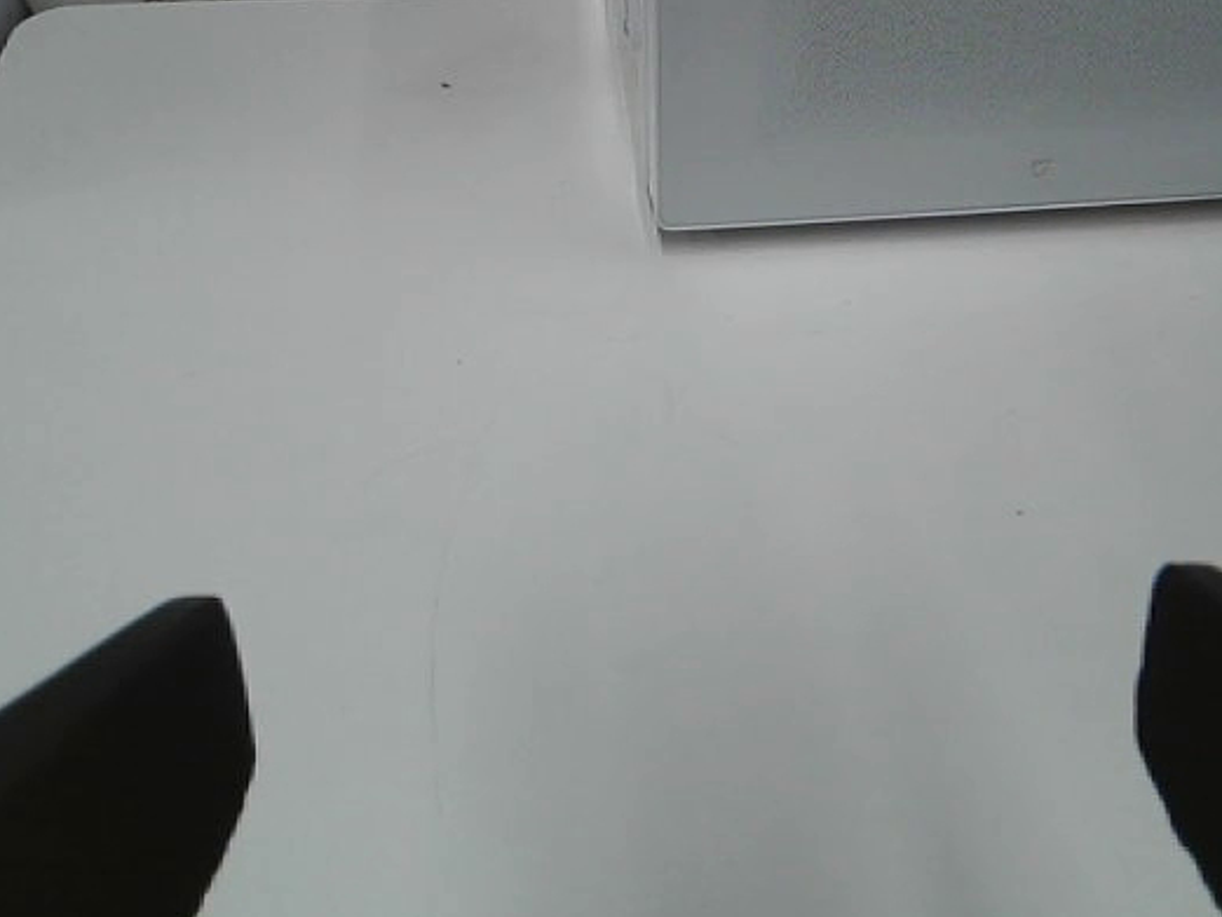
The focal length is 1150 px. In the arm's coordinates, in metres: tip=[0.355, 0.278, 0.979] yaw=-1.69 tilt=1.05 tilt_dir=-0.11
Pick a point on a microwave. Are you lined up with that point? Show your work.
Microwave: at (845, 57)
Spot straight below the gripper: below the image
Error right in the image ≈ 0.063 m
Error up in the image ≈ 0.367 m
Image right, in the arm's axes = (cos(yaw), sin(yaw)) = (cos(-1.69), sin(-1.69)) = (-0.119, -0.993)
Image up, in the arm's axes = (-sin(yaw), cos(yaw)) = (0.993, -0.119)
Move = error right × image right + error up × image up = 0.063 × (-0.119, -0.993) + 0.367 × (0.993, -0.119) = (0.357, -0.106) m
Target = tip + move = (0.355, 0.278) + (0.357, -0.106) = (0.712, 0.172) m
Length of the move = √(0.357² + (-0.106)²) = 0.372 m
Lined up (within 0.02 m)? 0.372 ≥ 0.02, so no
